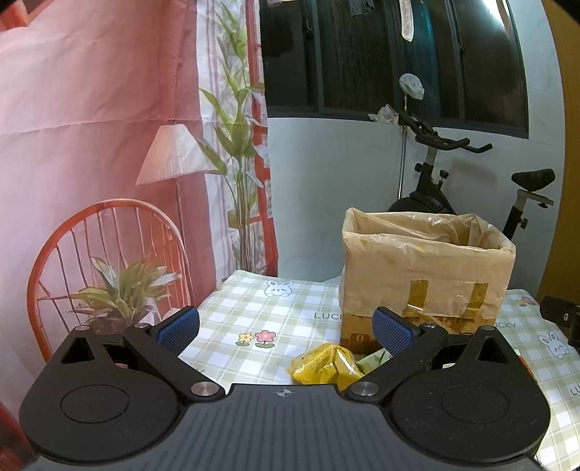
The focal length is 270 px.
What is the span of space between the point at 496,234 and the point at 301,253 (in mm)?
1182

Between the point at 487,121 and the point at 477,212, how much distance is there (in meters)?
0.57

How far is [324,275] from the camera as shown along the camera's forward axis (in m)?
1.67

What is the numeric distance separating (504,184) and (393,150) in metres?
0.80

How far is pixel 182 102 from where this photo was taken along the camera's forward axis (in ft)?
1.74

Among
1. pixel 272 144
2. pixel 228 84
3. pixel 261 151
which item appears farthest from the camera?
pixel 272 144

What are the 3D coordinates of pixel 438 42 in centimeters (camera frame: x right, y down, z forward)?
(111.3, -147.3, 132.1)

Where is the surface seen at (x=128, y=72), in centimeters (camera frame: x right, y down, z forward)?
(-29.7, -32.6, 37.1)

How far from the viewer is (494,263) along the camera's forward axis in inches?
12.95

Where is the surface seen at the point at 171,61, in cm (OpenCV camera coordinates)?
(-25.5, -41.1, 46.5)

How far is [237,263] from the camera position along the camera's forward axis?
0.87m

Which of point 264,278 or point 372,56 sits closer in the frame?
point 264,278

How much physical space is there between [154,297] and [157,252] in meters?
0.10

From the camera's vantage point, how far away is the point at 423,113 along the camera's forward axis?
1.60 metres

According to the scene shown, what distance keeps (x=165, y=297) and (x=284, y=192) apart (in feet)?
3.06

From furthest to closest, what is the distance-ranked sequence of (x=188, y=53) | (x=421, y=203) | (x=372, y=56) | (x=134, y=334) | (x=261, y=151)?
(x=372, y=56) > (x=421, y=203) > (x=261, y=151) > (x=188, y=53) > (x=134, y=334)

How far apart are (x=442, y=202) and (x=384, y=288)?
46.82 inches

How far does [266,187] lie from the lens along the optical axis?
983 mm

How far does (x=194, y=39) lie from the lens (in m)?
0.51

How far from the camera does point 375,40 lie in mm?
1507

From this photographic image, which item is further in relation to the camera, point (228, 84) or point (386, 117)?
point (386, 117)

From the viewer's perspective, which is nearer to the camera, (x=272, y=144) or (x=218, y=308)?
(x=218, y=308)

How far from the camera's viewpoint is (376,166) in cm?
163.2
